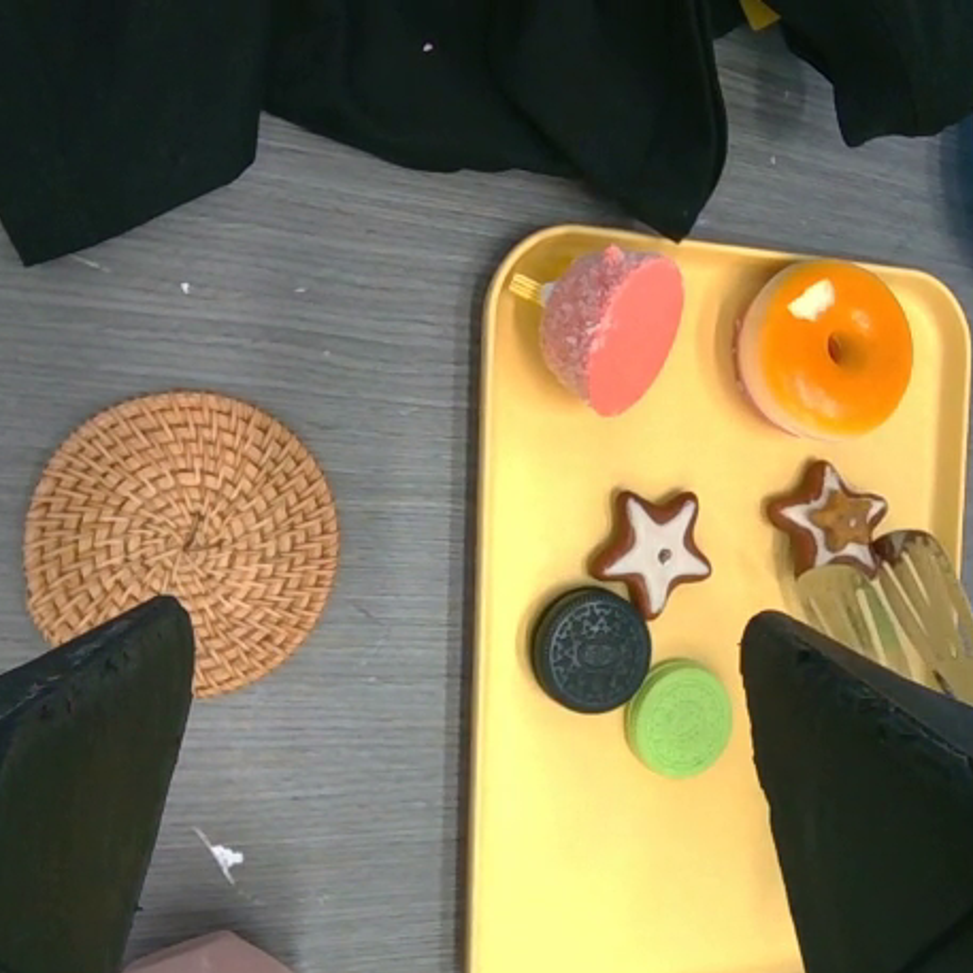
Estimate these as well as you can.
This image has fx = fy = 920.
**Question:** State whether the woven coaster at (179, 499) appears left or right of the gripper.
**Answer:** left

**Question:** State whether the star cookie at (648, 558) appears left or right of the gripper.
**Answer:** right

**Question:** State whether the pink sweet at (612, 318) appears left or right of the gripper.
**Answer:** right

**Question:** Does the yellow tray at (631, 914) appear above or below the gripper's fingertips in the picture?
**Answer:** below

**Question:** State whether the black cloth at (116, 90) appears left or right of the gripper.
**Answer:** left

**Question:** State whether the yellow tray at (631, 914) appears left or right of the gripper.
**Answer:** right

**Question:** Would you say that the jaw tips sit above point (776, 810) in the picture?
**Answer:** yes

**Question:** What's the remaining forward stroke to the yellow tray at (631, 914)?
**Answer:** 0.029 meters

